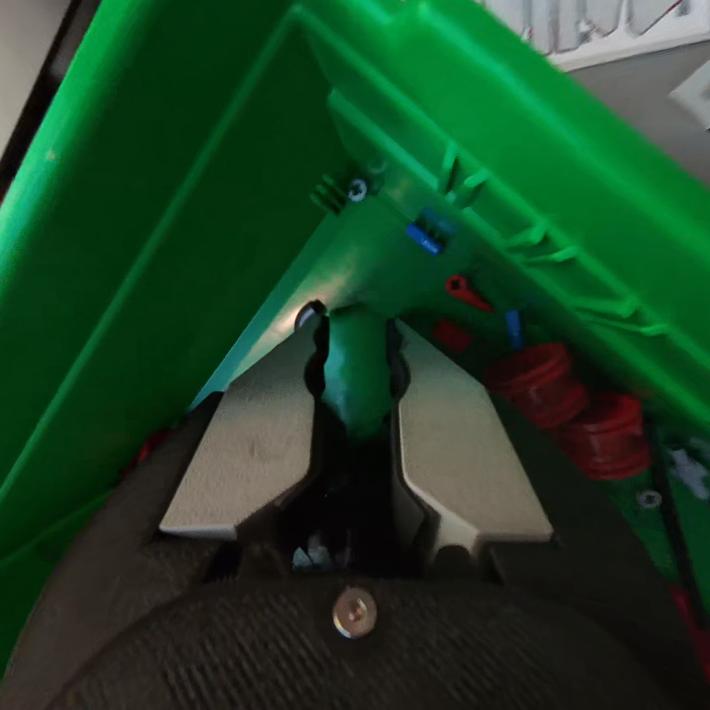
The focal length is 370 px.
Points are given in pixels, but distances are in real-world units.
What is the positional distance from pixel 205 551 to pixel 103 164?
68mm

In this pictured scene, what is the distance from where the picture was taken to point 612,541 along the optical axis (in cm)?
6.2

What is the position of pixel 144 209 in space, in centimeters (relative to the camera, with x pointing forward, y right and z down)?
(7.8, -4.4, -3.1)

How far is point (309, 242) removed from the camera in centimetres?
15.4

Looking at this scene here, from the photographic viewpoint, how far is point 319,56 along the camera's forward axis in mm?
81

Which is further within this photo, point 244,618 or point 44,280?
point 44,280

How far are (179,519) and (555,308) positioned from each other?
0.11 meters

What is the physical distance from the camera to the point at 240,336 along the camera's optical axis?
0.17 meters

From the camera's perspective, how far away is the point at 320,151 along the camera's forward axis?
11.3 cm

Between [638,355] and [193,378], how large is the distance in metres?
0.16

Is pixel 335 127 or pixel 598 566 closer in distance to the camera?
pixel 598 566

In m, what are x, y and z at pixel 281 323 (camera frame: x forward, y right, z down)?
(0.164, -0.033, -0.014)

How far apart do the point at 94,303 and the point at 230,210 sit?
0.04 m

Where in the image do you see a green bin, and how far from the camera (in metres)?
[120,211], 0.073 metres

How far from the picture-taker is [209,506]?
0.222 feet

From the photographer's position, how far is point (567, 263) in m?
0.08

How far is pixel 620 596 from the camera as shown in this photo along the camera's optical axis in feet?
0.18

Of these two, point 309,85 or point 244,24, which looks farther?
point 309,85
